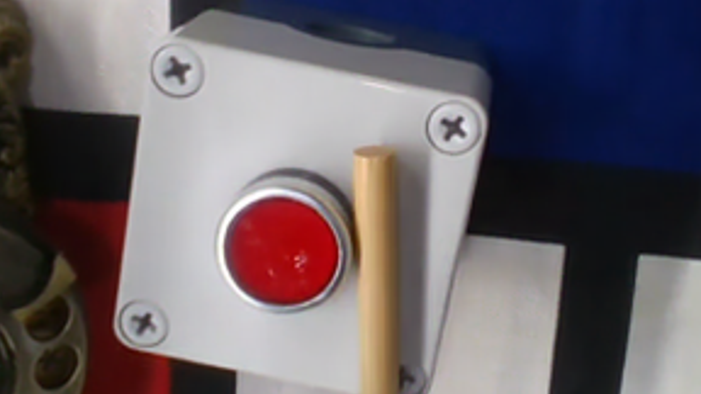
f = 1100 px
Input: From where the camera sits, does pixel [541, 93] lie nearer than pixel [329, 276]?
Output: no
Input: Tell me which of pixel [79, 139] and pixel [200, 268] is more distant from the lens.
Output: pixel [79, 139]
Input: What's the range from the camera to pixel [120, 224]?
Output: 13.3 in
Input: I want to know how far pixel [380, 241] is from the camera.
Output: 8.7 in
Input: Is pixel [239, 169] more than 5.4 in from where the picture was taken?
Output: yes
